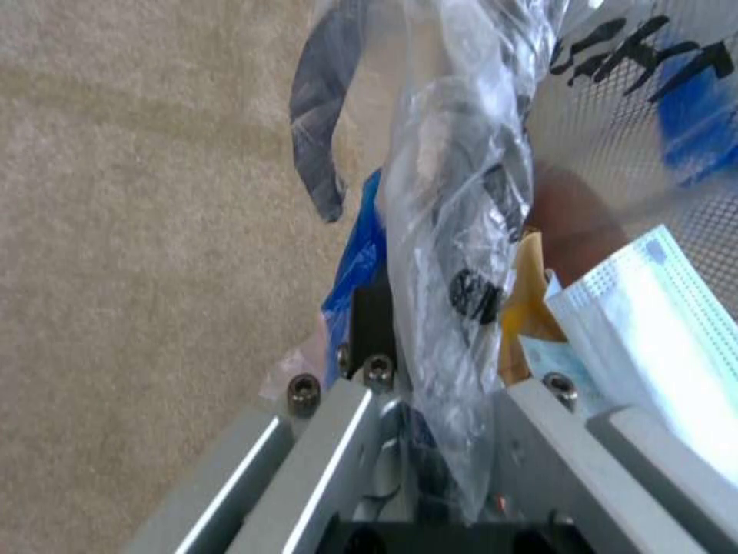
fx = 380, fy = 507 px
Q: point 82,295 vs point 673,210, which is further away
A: point 82,295
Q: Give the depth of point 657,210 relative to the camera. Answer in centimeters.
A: 18.2 centimeters
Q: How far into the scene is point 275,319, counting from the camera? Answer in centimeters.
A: 45.6 centimeters
